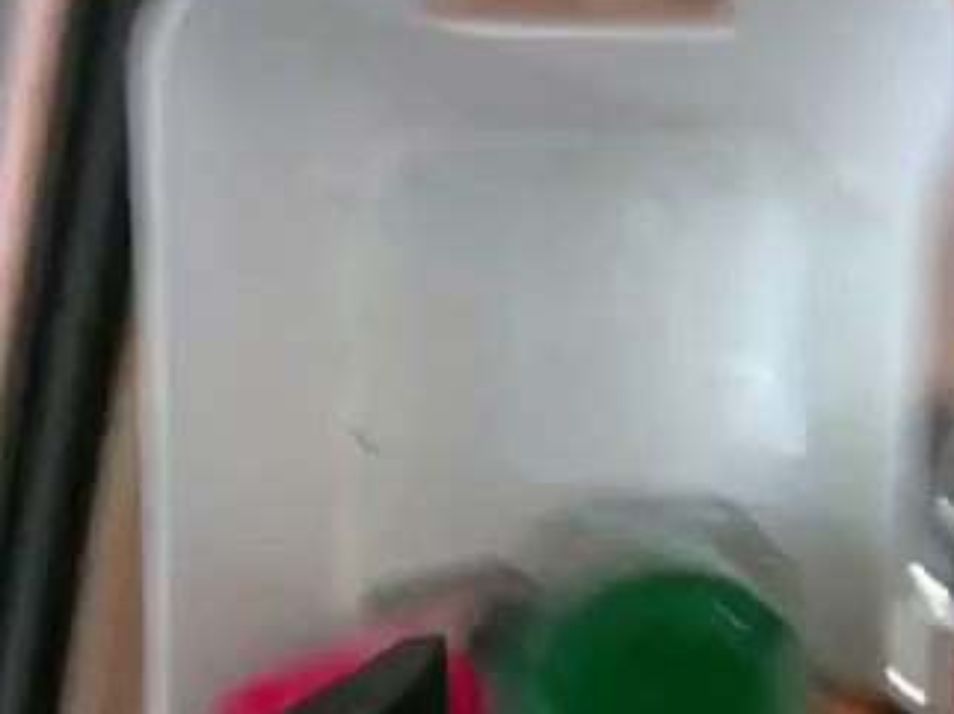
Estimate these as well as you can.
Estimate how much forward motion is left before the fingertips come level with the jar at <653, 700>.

0.9 in.

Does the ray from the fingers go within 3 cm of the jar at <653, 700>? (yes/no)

Yes.

